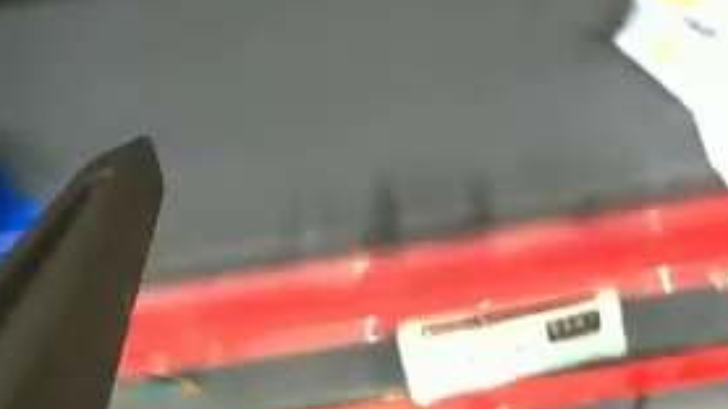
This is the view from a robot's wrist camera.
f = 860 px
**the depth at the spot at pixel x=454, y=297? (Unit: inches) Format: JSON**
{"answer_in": 13.2}

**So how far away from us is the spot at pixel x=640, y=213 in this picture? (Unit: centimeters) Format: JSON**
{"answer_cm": 31.0}

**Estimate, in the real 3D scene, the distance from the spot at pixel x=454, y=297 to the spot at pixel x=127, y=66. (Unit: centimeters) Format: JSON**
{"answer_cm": 16.6}

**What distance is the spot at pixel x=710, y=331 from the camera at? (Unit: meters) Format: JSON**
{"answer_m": 0.664}

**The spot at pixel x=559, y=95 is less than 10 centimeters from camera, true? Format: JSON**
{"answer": false}

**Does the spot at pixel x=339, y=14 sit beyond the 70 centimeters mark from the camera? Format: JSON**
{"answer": false}

